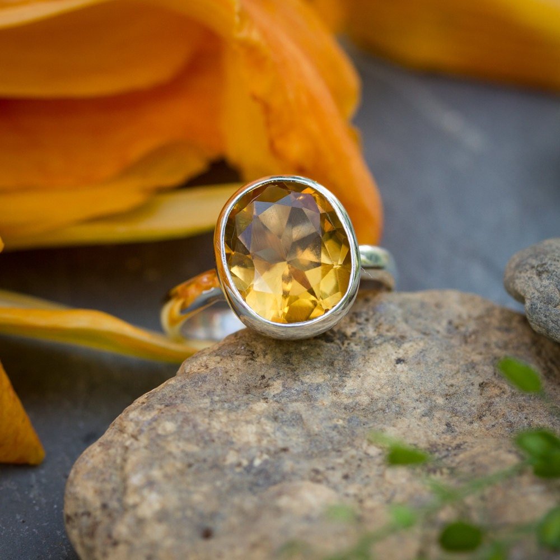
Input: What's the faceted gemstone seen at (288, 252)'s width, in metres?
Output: 0.011 meters
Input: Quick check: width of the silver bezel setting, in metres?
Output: 0.012 meters
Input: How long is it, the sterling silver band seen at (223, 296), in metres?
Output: 0.022 meters
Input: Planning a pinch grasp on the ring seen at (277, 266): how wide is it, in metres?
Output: 0.018 meters
